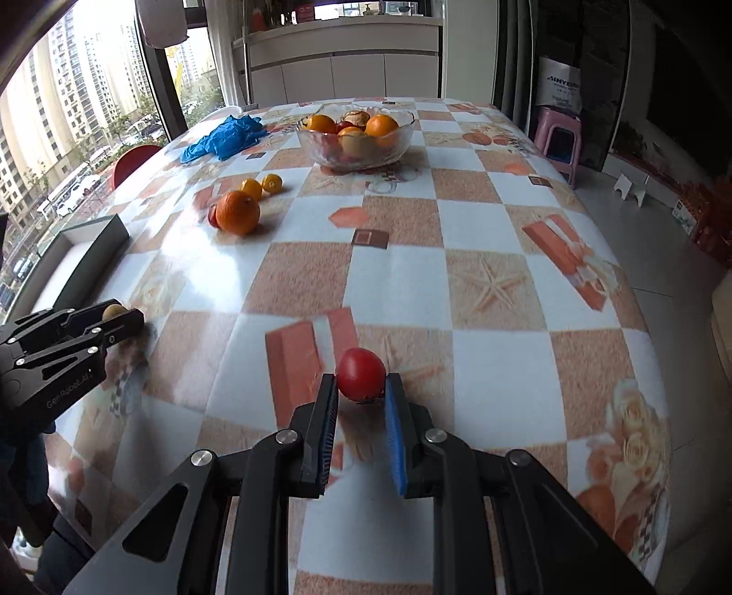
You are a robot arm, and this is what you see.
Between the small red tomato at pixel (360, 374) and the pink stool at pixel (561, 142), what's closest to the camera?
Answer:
small red tomato
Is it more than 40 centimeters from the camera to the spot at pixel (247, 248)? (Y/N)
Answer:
N.
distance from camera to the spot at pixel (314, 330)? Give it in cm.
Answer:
15.4
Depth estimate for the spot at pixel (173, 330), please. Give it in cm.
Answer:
16.1
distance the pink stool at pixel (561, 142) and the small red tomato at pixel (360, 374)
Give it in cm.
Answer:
178.5
